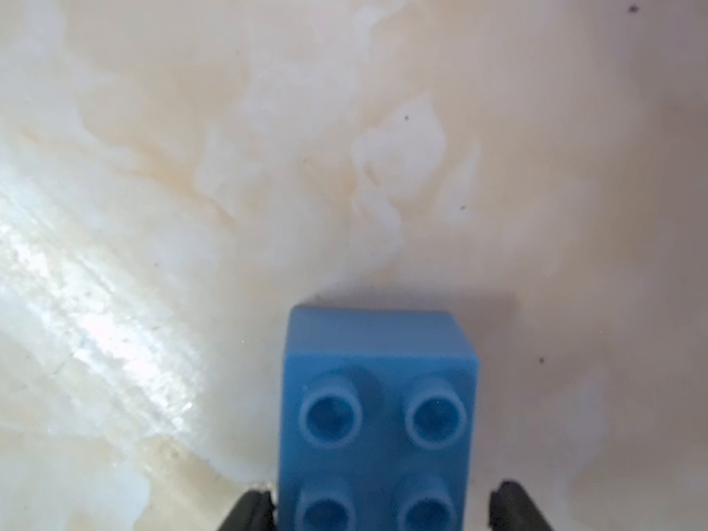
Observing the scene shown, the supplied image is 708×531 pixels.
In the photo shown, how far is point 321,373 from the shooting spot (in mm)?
85

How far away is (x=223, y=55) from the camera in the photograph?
91 mm

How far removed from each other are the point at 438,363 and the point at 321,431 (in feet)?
0.067

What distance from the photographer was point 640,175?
0.327 feet

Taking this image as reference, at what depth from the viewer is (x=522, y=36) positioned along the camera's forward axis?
9.2 centimetres

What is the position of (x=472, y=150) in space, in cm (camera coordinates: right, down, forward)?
(2.2, -2.0, 9.7)

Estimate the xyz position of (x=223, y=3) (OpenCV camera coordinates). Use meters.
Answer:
(-0.022, -0.042, 0.089)

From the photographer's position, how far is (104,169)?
0.095 metres

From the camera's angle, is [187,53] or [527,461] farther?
[527,461]

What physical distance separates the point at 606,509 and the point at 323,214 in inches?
3.37

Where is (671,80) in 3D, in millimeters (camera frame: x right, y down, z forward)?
(61, -33, 96)

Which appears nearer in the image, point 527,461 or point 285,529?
point 285,529

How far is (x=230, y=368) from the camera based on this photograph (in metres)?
0.105

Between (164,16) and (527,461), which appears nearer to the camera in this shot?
(164,16)

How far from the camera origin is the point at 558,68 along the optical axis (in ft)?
0.309

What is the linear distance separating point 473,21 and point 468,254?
0.040 meters

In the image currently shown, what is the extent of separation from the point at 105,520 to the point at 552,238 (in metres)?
0.101

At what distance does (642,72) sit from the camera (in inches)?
3.74

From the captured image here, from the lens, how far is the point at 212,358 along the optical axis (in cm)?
10.4

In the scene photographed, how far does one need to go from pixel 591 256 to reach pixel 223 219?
7.1cm
